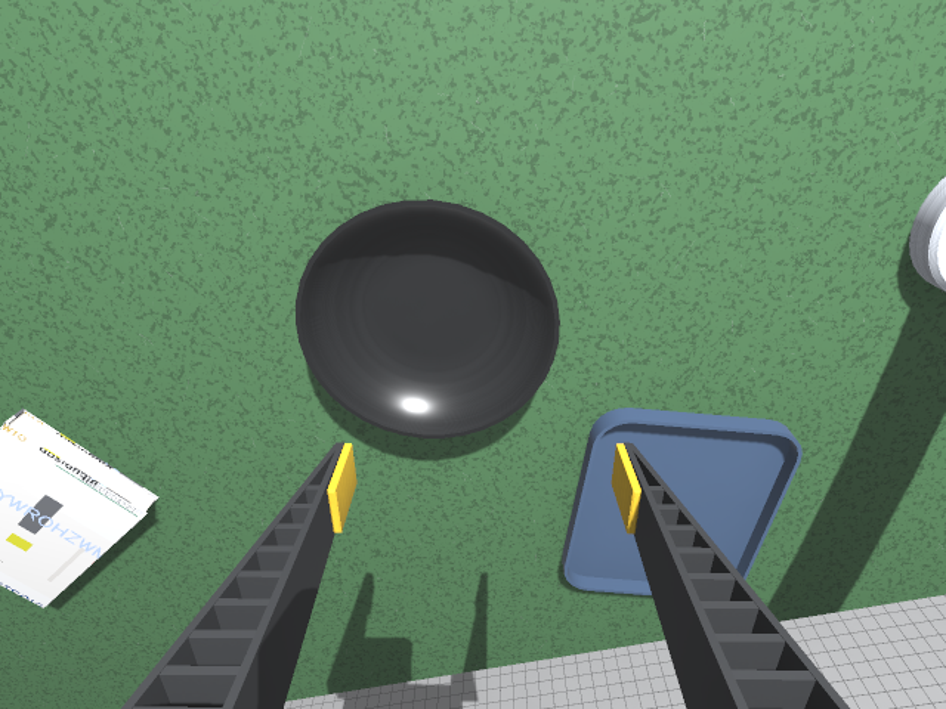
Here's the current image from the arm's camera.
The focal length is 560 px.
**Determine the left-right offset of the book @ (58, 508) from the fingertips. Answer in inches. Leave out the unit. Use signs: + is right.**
-13

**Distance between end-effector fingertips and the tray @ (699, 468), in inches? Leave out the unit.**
12

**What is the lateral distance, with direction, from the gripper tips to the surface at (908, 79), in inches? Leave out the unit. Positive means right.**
9

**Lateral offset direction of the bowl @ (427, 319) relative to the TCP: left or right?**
left

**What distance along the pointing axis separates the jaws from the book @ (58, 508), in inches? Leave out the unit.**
8

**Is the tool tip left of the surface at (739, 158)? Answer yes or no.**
yes

